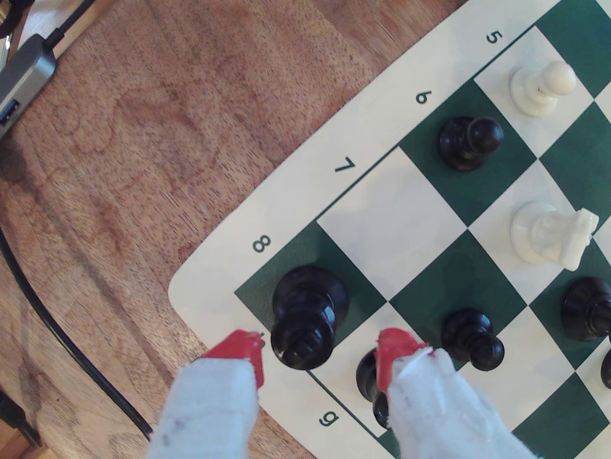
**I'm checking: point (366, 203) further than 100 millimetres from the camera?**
Yes.

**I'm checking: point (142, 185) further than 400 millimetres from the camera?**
No.

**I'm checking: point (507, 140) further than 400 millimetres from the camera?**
No.

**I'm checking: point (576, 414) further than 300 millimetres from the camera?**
No.

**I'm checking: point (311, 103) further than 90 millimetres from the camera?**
Yes.

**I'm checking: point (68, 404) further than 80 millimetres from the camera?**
Yes.

